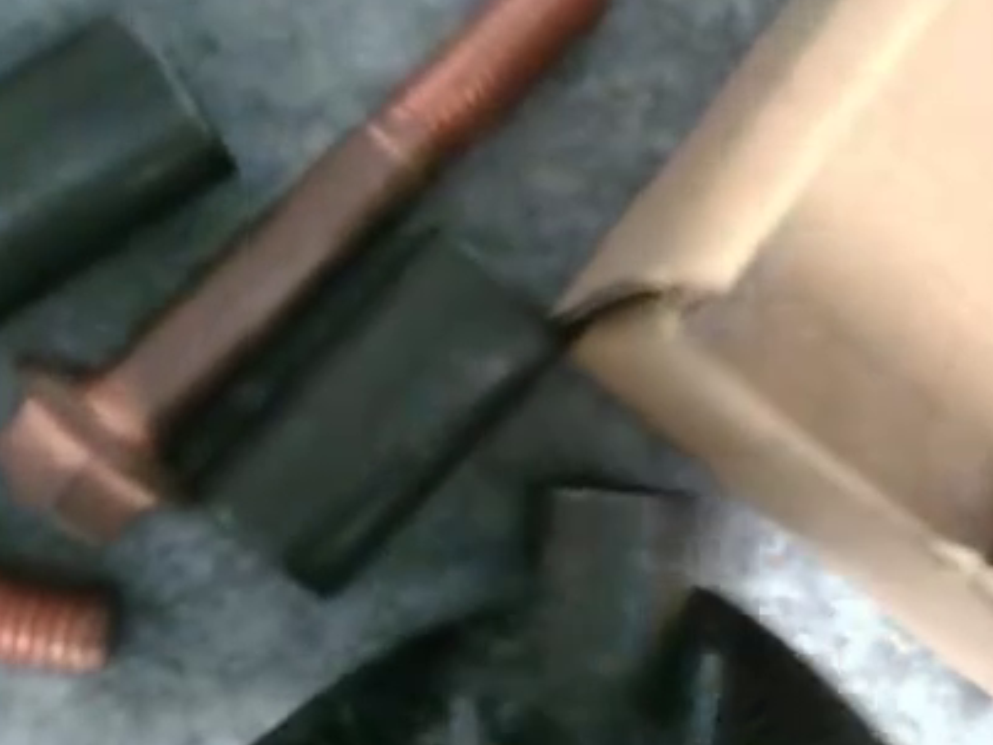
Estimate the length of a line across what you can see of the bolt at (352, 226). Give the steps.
Actual size ~ 6.6 cm
Edges: (21, 498), (564, 52)
Size in the image = sqrt((564 - 21)**2 + (498 - 52)**2) = 703 px
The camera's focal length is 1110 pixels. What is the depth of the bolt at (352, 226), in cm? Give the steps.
Depth = focal length * actual size / size in the image = 1110 * 6.6 / 703 = 10.4 cm
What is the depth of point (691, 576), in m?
0.120
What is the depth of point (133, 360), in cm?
10.1
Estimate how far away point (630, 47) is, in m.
0.117
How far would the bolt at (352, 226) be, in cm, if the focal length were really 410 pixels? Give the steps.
Depth = focal length * actual size / size in the image = 410 * 6.6 / 703 = 3.8 cm
